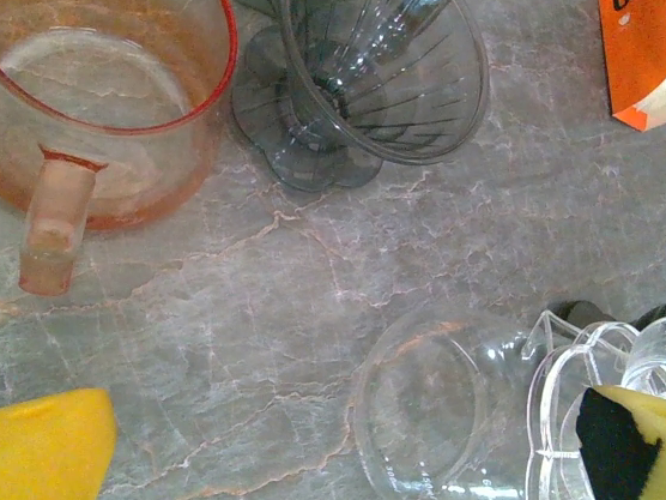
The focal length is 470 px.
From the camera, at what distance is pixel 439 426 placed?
0.906 ft

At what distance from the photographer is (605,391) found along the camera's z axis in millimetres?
86

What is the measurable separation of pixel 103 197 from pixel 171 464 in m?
0.118

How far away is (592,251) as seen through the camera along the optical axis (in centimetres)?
37.3

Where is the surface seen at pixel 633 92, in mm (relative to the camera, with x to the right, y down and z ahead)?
(258, -135, 396)

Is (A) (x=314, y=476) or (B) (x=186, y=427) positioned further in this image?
(A) (x=314, y=476)

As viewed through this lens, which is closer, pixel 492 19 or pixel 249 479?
pixel 249 479

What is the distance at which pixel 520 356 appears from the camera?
31.7 centimetres

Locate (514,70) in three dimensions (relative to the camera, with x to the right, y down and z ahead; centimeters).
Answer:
(14.1, -13.9, 35.8)

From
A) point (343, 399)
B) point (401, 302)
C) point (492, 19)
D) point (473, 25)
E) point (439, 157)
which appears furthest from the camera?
point (492, 19)

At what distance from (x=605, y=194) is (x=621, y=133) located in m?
0.071

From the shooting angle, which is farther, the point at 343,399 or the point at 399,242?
the point at 399,242

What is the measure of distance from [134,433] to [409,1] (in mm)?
230

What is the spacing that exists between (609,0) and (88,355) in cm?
50.5

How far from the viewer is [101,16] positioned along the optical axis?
0.208 metres

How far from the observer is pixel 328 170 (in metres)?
0.257

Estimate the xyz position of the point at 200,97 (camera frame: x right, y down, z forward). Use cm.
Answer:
(-6.4, -7.4, 22.6)

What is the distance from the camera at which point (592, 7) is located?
42.9 centimetres

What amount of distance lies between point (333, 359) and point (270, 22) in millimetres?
188

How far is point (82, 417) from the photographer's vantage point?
8.6 centimetres

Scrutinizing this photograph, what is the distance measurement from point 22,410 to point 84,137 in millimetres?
78

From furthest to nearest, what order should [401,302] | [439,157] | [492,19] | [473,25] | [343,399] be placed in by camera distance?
[492,19] → [401,302] → [343,399] → [473,25] → [439,157]

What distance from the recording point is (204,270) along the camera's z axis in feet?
0.733
